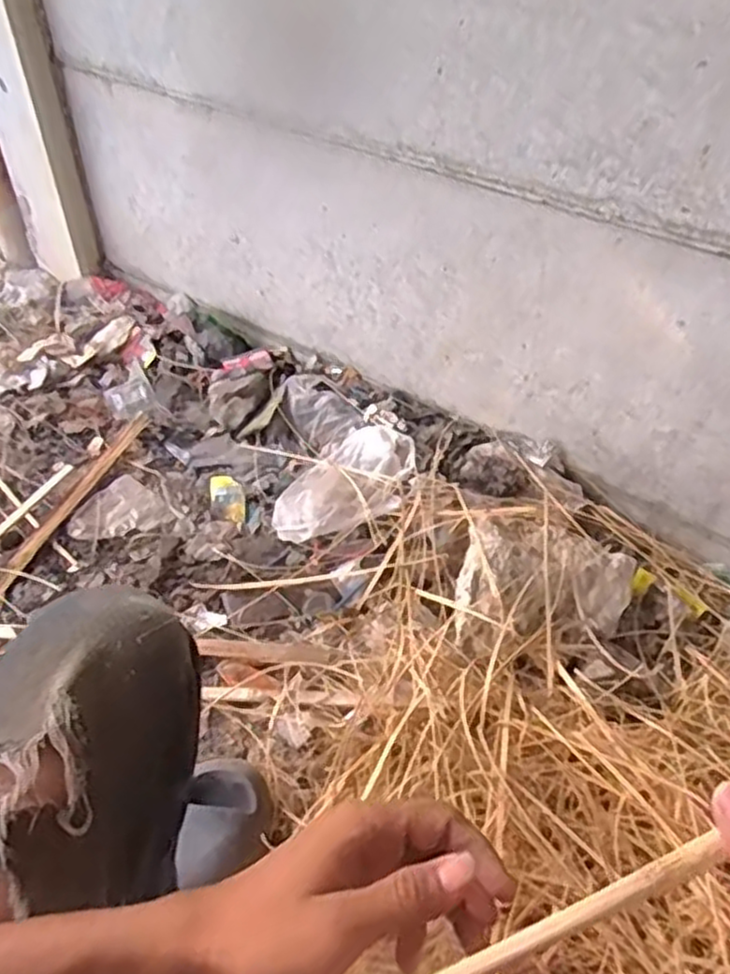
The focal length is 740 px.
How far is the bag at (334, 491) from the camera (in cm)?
116.9
